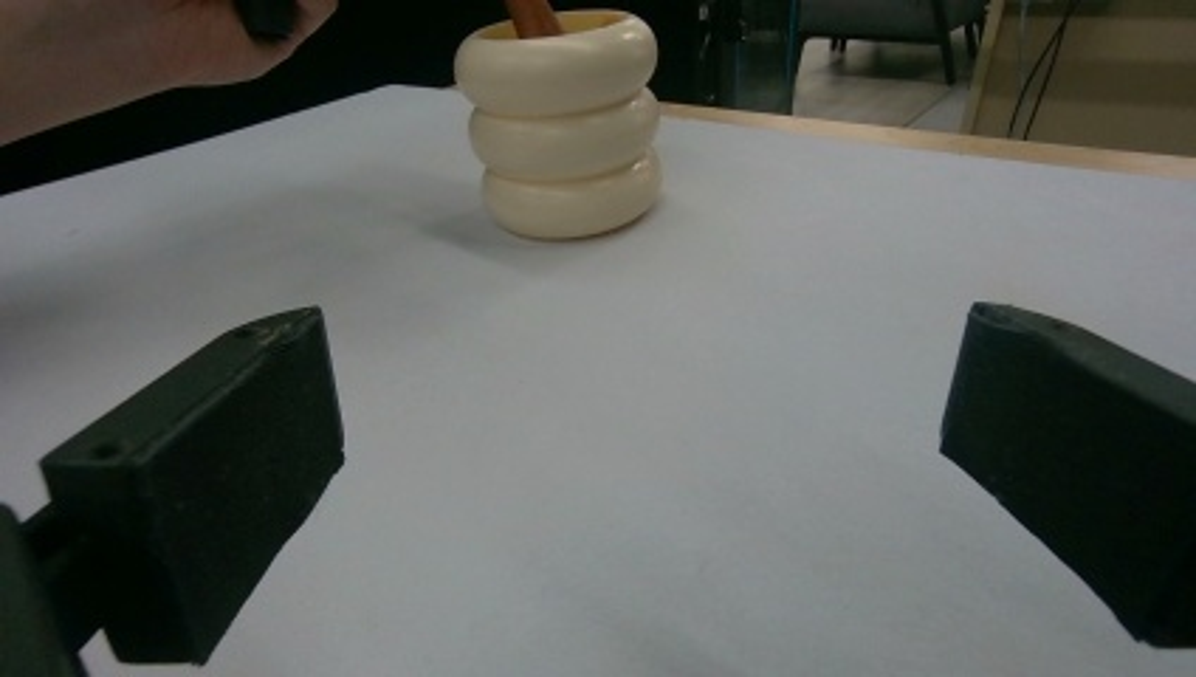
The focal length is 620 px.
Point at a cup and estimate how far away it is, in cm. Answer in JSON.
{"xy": [565, 108], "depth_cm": 28.8}
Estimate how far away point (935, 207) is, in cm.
31.9
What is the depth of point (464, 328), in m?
0.27
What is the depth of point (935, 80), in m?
3.01
